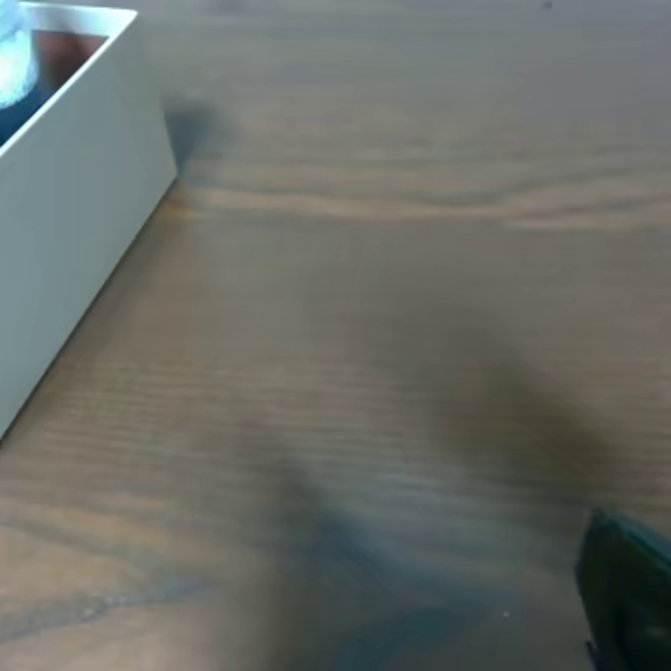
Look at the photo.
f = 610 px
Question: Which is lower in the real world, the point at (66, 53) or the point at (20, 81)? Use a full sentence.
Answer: Of the point at (66, 53) and the point at (20, 81), the point at (66, 53) is lower.

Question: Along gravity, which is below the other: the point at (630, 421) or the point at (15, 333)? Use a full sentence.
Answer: The one that's lower is the point at (630, 421).

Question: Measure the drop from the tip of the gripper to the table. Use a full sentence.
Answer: The tool tip's height over the table is 11.3 cm.

